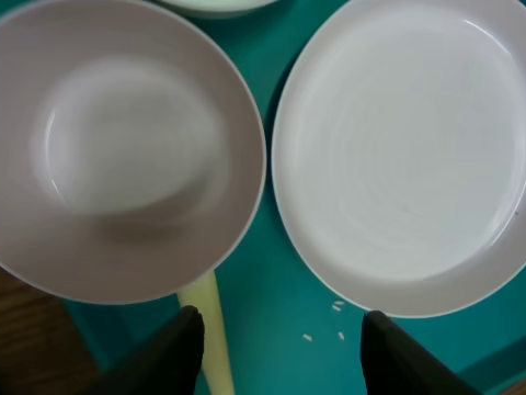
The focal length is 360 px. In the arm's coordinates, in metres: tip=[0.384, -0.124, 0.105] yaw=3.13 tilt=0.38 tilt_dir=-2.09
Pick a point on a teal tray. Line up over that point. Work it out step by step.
Teal tray: pixel (495, 340)
Where the gripper would land: (247, 234)
Gap right in the image ≈ 0.174 m
Gap up in the image ≈ -0.083 m
Image right, in the arm's axes = (cos(yaw), sin(yaw)) = (cos(3.13), sin(3.13)) = (-1.000, 0.012)
Image up, in the arm's axes = (-sin(yaw), cos(yaw)) = (-0.012, -1.000)
Move = gap right × image right + gap up × image up = 0.174 × (-1.000, 0.012) + (-0.083) × (-0.012, -1.000) = (-0.173, 0.085) m
Goal = tip + move = (0.384, -0.124) + (-0.173, 0.085) = (0.211, -0.039) m
Distance to move = √((-0.173)² + 0.085²) = 0.193 m
Lined up before moving (within 0.02 m)? 0.193 ≥ 0.02, so no
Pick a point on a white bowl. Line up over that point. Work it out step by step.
White bowl: pixel (99, 137)
Where the gripper would land: (247, 234)
Gap right in the image ≈ -0.070 m
Gap up in the image ≈ 0.052 m
Image right, in the arm's axes = (cos(yaw), sin(yaw)) = (cos(3.13), sin(3.13)) = (-1.000, 0.012)
Image up, in the arm's axes = (-sin(yaw), cos(yaw)) = (-0.012, -1.000)
Move = gap right × image right + gap up × image up = -0.070 × (-1.000, 0.012) + 0.052 × (-0.012, -1.000) = (0.069, -0.053) m
Goal = tip + move = (0.384, -0.124) + (0.069, -0.053) = (0.453, -0.177) m
Distance to move = √(0.069² + (-0.053)²) = 0.087 m
Lined up before moving (within 0.02 m)? 0.087 ≥ 0.02, so no
